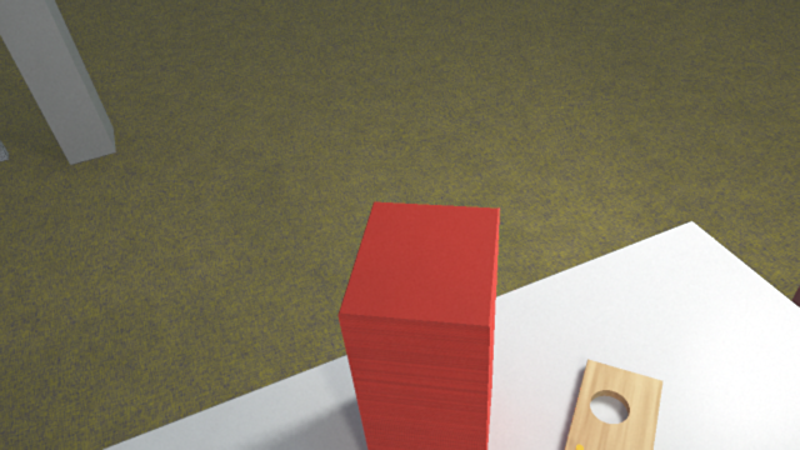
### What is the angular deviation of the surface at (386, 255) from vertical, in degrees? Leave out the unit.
90

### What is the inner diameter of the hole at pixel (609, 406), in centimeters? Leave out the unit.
3

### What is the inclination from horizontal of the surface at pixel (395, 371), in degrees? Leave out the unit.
90

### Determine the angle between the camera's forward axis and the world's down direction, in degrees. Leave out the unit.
48

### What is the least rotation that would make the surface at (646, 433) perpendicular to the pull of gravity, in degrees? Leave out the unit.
0

